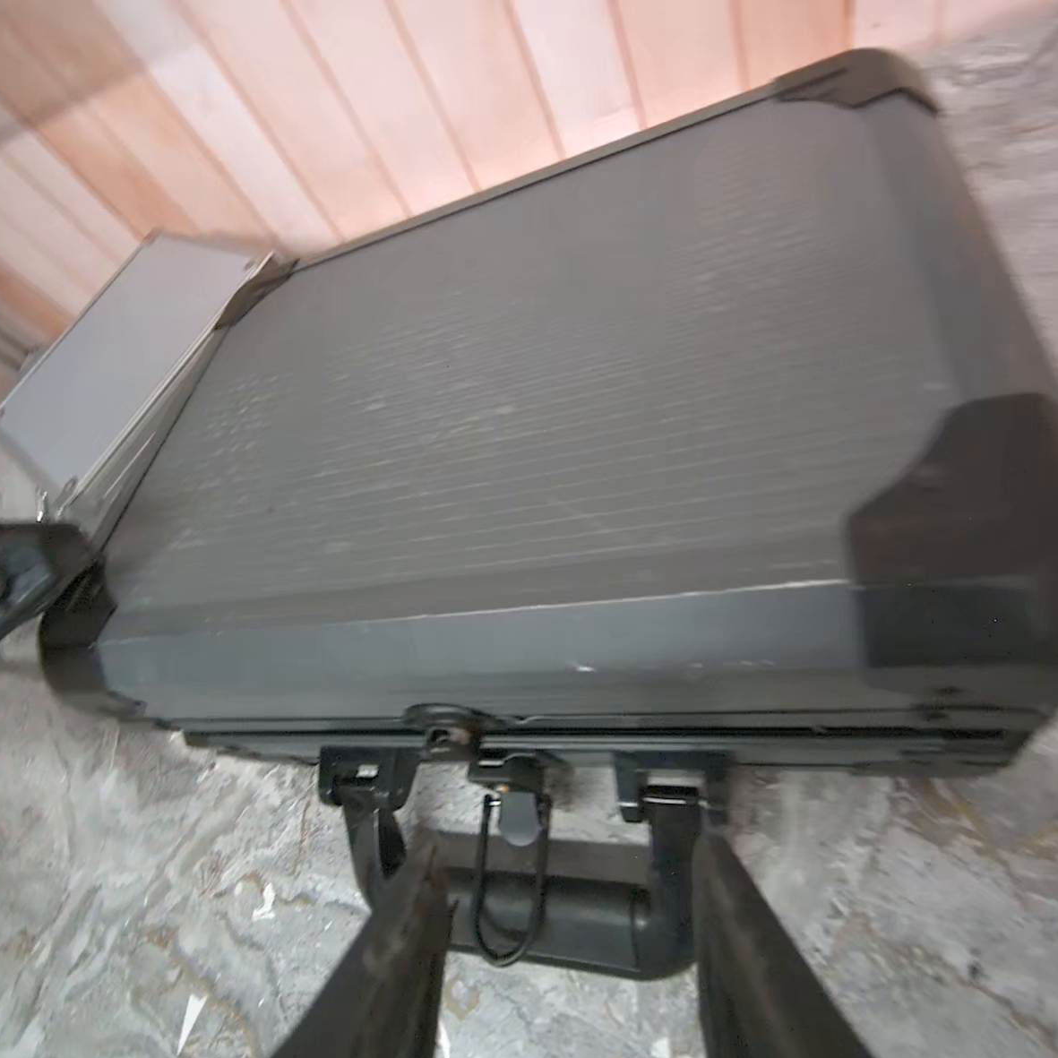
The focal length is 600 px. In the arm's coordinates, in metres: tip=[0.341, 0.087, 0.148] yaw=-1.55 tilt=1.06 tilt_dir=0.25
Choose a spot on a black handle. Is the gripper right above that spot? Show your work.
Black handle: at (588, 916)
Spot straight below the gripper: (730, 905)
Gap right in the image ≈ -0.044 m
Gap up in the image ≈ -0.003 m
Image right, in the arm's axes = (cos(yaw), sin(yaw)) = (cos(-1.55), sin(-1.55)) = (0.021, -1.000)
Image up, in the arm's axes = (-sin(yaw), cos(yaw)) = (1.000, 0.021)
Move = gap right · image right + gap up · image up = -0.044 · (0.021, -1.000) + (-0.003) · (1.000, 0.021) = (-0.004, 0.044) m
Goal = tip + move = (0.341, 0.087) + (-0.004, 0.044) = (0.337, 0.131) m
Distance to move = √((-0.004)² + 0.044²) = 0.044 m
Lined up (within 0.02 m)? 0.044 ≥ 0.02, so no
